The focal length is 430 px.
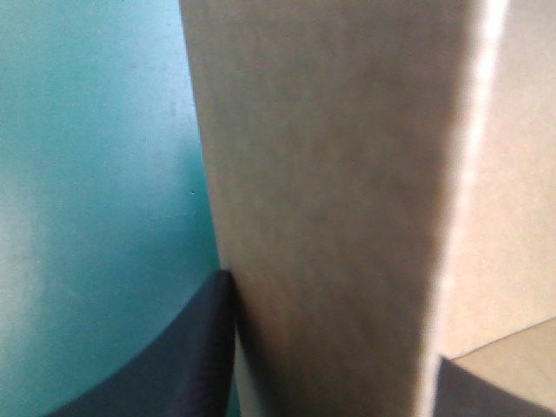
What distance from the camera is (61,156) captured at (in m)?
0.234

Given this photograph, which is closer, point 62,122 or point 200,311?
point 200,311

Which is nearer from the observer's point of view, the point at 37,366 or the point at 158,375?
the point at 158,375

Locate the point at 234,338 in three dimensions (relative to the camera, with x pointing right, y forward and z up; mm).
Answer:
(-10, 110, -38)

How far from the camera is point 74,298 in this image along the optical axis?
23.3 centimetres

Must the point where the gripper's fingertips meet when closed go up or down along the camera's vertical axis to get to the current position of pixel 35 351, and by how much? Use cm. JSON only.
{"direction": "down", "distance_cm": 5.4}

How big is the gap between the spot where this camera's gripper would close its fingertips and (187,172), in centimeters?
14.7

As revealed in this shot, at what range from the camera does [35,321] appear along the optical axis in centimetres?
22.7

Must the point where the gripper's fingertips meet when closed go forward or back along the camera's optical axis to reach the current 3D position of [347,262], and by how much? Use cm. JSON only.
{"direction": "back", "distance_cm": 6.0}

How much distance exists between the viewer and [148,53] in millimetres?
248

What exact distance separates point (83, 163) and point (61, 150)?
1.3cm

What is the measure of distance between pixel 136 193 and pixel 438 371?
0.204 meters

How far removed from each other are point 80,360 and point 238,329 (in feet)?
0.525

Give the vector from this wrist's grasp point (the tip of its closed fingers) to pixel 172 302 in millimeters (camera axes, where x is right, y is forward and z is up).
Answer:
(-60, 126, -34)

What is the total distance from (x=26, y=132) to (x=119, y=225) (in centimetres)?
6.8

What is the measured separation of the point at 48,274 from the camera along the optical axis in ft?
0.755

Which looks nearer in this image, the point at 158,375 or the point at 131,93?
the point at 158,375

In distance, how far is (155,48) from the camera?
250 mm

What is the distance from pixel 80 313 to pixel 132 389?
0.190 metres

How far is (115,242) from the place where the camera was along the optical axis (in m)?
0.239

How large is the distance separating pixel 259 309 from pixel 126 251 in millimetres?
164

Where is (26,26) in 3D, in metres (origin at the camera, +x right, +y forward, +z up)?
(-0.133, 0.233, 0.086)

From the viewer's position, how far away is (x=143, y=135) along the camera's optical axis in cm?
24.6

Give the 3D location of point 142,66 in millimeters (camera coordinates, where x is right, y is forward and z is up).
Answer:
(-75, 247, 69)

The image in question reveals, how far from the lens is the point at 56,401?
0.748 feet
